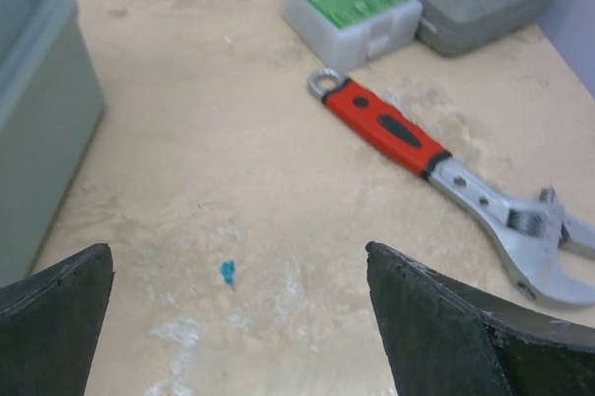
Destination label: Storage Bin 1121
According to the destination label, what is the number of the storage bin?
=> Bin 1121
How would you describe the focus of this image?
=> The image is somewhat soft and slightly blurred overall.
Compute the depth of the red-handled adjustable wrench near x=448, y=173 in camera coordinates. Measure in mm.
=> 300mm
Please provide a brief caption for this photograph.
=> Adjustable wrench on a worn tabletop
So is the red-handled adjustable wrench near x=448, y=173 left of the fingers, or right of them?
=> right
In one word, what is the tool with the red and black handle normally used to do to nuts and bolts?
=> Tightening
